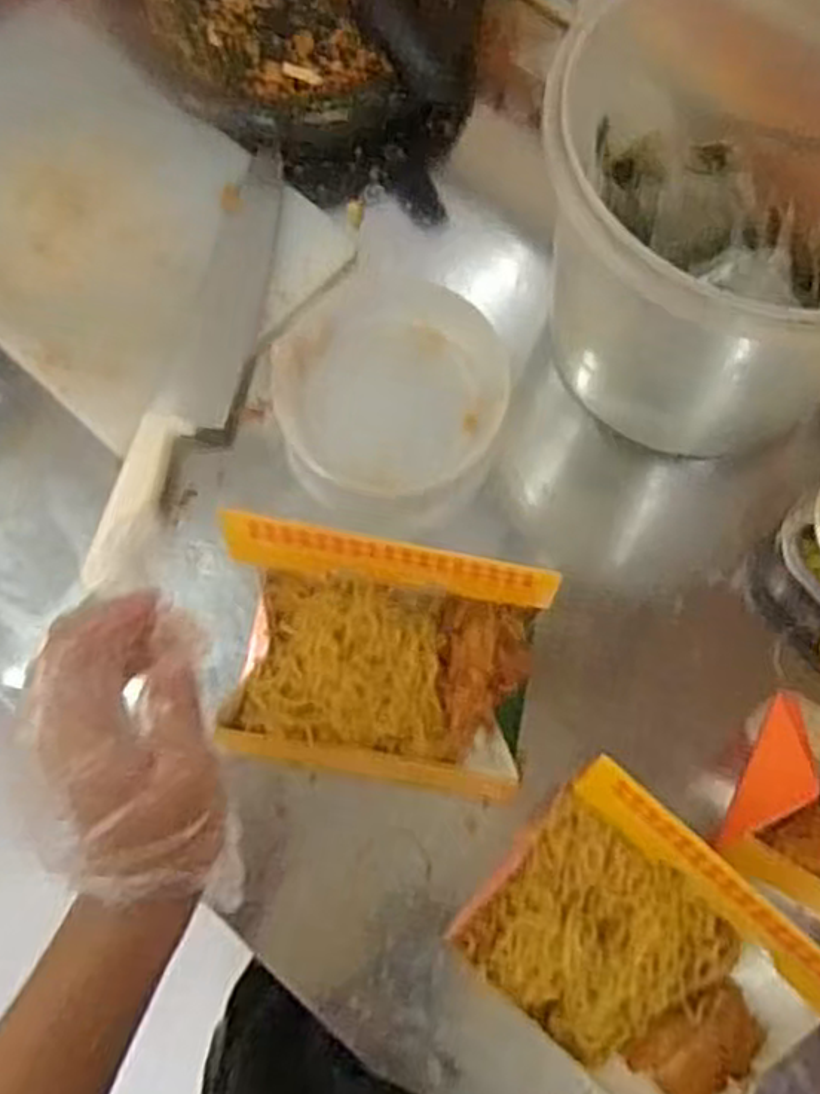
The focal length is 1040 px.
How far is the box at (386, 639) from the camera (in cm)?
57.4
